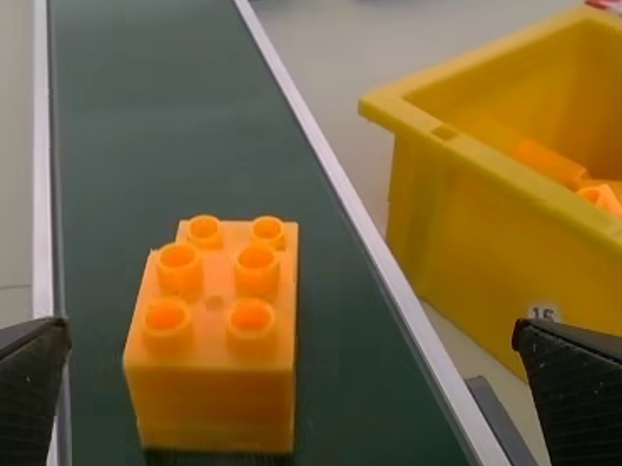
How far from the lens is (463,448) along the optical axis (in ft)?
0.42

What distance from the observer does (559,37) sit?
0.27 m

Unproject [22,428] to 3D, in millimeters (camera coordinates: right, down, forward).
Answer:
(-36, 24, 76)

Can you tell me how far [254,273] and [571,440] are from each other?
5.9 centimetres

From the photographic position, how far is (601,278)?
0.18 meters

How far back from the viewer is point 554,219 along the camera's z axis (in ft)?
0.61

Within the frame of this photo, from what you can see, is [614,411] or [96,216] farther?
[96,216]

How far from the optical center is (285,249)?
0.431 feet

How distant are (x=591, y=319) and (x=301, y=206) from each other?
0.09 meters

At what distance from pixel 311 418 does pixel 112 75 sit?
16.6 cm

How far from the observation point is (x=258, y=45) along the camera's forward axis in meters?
0.27

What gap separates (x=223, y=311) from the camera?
122 millimetres

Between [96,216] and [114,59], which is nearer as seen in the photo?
[96,216]

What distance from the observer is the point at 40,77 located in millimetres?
244

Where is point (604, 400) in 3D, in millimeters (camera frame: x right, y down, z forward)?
(35, 20, 82)

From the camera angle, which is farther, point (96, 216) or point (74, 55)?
point (74, 55)

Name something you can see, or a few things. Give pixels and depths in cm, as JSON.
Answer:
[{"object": "yellow-orange block", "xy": [214, 329], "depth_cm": 12.0}]

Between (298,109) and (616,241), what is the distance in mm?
108
